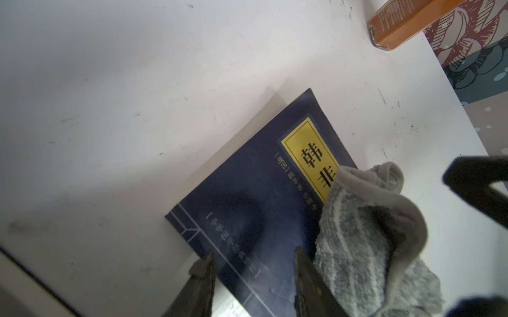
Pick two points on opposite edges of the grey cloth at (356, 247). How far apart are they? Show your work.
True size: about 6.4 cm
Opposite edges: (314, 258), (427, 231)
Size in pixels = sqrt((427 - 314)^2 + (258 - 231)^2) = 116 px
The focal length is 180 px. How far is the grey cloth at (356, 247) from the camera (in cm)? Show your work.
Depth = focal length * true size / size in pixels = 180 * 6.4 / 116 = 9.9 cm
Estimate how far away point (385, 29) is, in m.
0.23
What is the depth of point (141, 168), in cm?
10.6
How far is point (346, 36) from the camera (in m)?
0.22
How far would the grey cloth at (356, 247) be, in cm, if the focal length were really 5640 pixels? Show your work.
Depth = focal length * true size / size in pixels = 5640 * 6.4 / 116 = 311.2 cm
